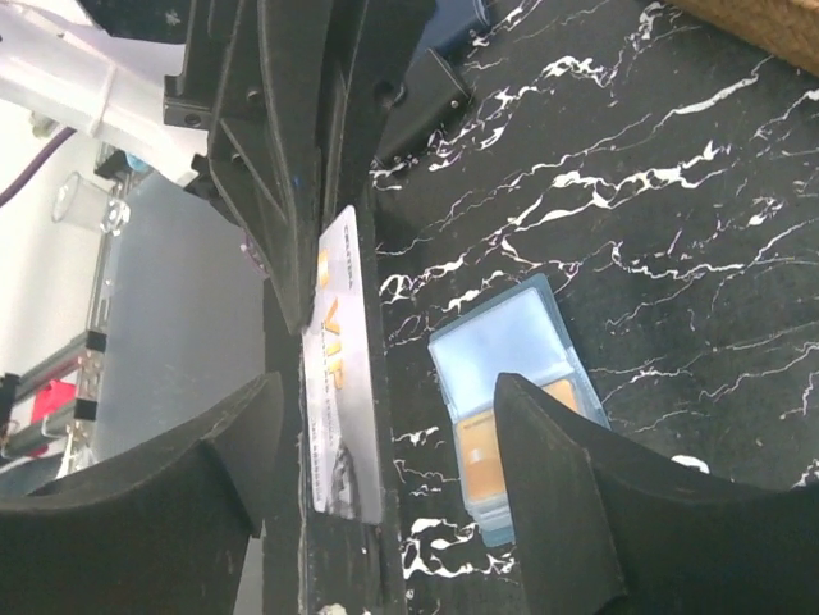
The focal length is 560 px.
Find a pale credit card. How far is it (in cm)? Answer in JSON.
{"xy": [343, 372], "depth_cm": 16.0}
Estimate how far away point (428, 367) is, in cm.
44.1
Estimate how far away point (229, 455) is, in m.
0.099
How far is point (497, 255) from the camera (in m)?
0.431
